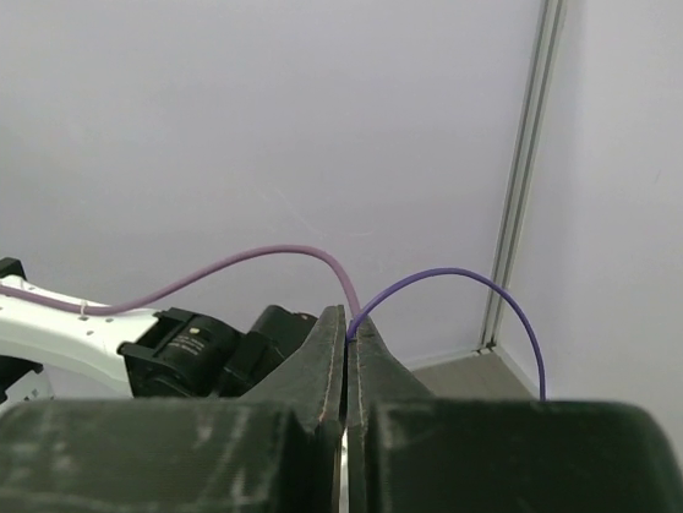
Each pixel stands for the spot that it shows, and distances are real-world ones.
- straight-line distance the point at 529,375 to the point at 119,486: 1.06 meters
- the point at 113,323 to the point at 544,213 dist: 0.75 meters
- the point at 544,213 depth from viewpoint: 0.88 meters
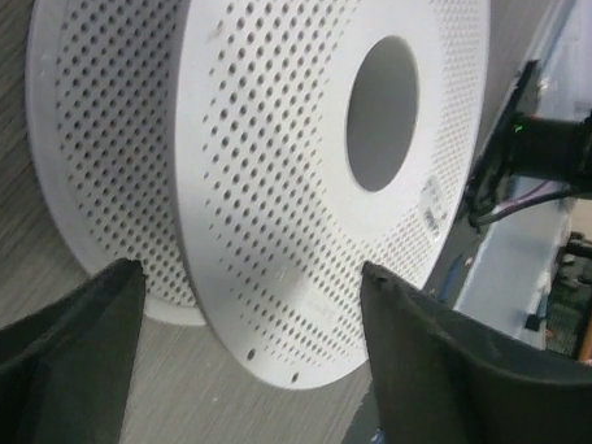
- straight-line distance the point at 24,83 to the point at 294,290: 0.10 meters
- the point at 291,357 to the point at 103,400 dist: 0.07 meters
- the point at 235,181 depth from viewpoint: 0.13 meters
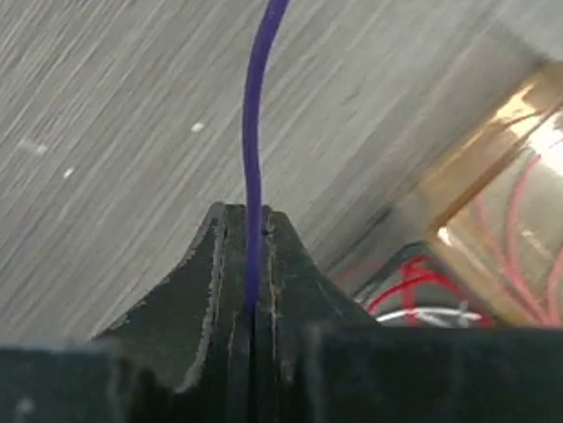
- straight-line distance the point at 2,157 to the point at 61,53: 0.05 meters
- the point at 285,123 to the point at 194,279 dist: 0.18 meters
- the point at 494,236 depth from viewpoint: 0.28 meters
